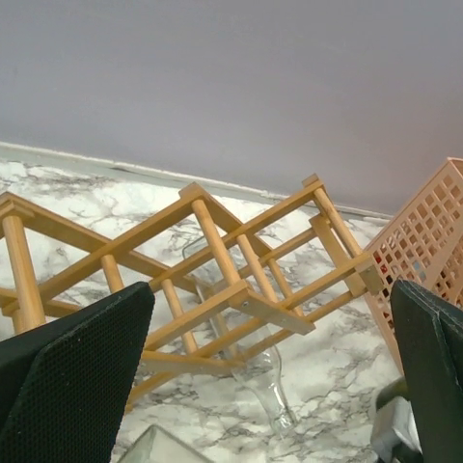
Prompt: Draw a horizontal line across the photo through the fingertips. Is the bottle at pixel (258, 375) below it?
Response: Yes.

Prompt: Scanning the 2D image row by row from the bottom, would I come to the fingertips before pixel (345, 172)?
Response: Yes.

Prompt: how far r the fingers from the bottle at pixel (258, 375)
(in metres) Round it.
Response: 0.45 m.

